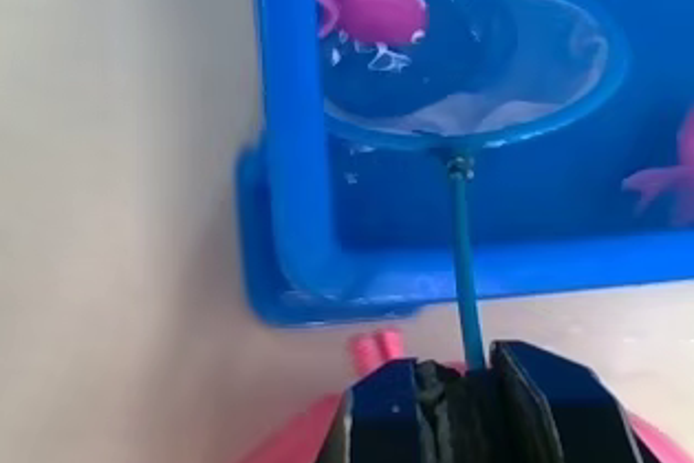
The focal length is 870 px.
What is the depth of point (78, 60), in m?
0.216
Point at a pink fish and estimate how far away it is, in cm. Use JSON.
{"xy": [380, 9], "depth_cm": 21.3}
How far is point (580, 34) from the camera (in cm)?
22.9
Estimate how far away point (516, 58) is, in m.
0.221
